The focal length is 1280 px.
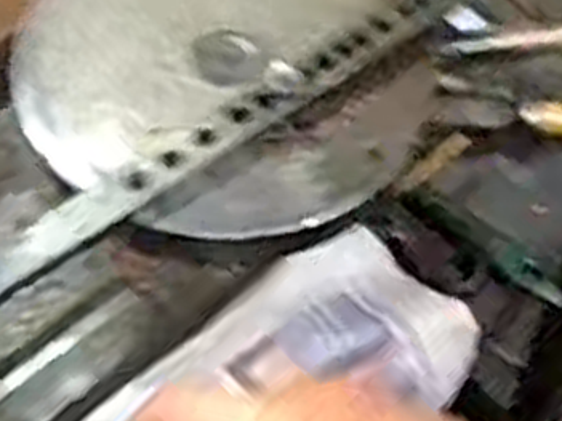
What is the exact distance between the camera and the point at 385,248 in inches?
26.98

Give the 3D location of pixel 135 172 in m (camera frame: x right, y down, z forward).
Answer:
(-0.062, -0.016, 0.552)

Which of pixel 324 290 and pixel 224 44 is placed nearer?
pixel 224 44

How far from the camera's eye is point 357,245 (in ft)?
2.241

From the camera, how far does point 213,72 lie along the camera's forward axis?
0.587 meters

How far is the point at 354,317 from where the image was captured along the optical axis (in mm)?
666

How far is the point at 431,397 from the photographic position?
0.656m

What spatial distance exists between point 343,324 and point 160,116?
0.156 metres

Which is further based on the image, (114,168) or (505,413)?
(505,413)

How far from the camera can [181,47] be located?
0.600 m

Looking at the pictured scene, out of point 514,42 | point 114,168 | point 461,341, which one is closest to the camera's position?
point 114,168

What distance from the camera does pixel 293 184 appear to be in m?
0.573

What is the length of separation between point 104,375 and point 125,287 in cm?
4.1

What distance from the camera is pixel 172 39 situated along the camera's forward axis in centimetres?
60.4

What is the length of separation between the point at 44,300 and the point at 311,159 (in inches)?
5.29

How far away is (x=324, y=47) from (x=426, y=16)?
51 millimetres

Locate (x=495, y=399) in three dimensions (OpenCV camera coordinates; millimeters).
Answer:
(165, 145, 969)

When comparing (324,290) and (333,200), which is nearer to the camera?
(333,200)

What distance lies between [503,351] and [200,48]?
453 millimetres

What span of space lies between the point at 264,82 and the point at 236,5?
0.053 metres

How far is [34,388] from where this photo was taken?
1.778 feet

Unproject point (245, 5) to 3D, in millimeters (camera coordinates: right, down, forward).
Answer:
(-16, -96, 609)

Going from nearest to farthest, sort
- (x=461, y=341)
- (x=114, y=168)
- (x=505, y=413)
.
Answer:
(x=114, y=168) → (x=461, y=341) → (x=505, y=413)
